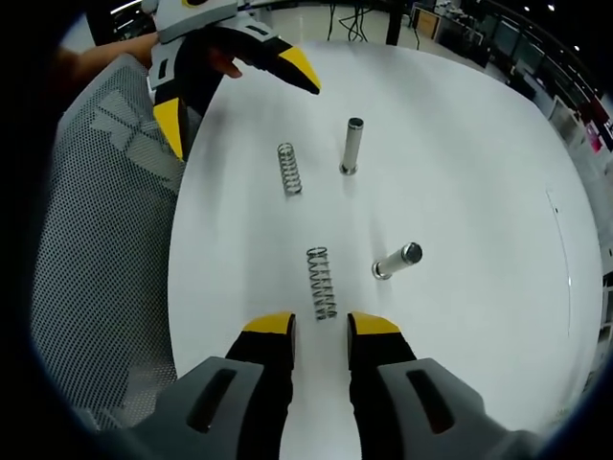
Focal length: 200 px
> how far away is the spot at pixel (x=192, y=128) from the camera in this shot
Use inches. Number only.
8.6
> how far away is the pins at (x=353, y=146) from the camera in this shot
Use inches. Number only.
5.7
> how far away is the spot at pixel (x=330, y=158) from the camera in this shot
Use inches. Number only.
7.3
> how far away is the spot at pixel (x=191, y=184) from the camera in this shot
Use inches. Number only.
7.2
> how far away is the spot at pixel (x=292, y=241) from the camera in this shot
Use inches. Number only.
6.2
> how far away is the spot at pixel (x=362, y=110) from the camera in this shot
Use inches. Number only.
8.4
